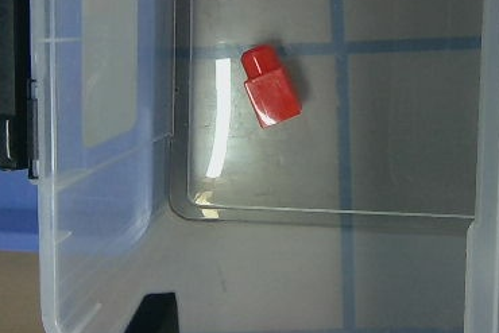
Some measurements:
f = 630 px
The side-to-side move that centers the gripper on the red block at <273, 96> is 4.6 cm left.
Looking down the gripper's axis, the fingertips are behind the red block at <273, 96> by 29.6 cm.
